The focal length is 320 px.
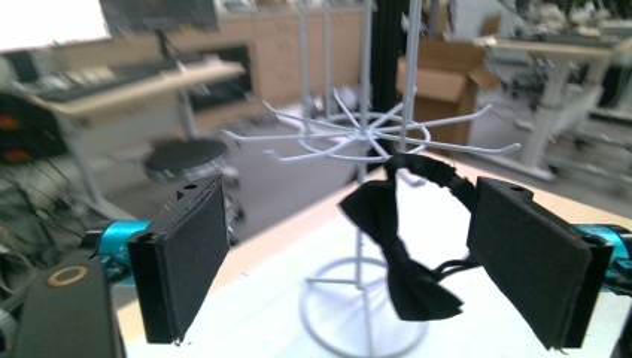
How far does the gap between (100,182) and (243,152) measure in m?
0.888

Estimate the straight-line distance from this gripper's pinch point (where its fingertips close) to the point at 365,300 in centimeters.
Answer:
27.6

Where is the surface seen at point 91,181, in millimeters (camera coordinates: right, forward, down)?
(-1070, 1530, 10)

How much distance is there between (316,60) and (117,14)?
81.14 inches

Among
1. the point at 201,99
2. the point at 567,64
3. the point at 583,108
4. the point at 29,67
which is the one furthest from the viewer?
the point at 201,99

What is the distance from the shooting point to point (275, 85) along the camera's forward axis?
9.825 ft

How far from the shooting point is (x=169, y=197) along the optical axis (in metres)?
1.768

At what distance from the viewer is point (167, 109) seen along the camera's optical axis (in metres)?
1.755

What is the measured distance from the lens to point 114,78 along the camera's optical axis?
51.18 inches

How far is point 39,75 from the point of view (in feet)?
4.285

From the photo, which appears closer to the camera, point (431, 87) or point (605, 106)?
point (431, 87)

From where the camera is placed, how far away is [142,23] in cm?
150.1

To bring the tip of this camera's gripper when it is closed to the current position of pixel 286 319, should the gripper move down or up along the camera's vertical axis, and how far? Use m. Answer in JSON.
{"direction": "down", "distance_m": 0.142}

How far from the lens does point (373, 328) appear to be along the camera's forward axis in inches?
13.07

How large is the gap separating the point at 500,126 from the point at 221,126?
7.669 ft

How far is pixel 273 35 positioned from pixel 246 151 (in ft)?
3.796

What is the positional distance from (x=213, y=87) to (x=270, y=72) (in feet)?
1.837

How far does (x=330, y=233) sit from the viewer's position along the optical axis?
46.6 centimetres

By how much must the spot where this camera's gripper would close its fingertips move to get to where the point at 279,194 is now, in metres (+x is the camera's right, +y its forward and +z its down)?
(-0.215, 1.699, 0.079)

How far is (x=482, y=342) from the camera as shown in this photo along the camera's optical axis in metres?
0.316

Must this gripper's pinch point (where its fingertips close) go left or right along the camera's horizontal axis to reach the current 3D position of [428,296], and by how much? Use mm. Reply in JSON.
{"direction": "right", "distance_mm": 62}

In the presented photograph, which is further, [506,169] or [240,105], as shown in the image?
[240,105]

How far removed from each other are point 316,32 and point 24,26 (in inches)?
93.23

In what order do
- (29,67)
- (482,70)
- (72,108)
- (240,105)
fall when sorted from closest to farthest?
(72,108), (29,67), (482,70), (240,105)

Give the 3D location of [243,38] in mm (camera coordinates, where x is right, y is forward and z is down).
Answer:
(-587, 2611, -1142)

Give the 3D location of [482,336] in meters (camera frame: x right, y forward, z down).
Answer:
(0.166, 0.321, 0.157)
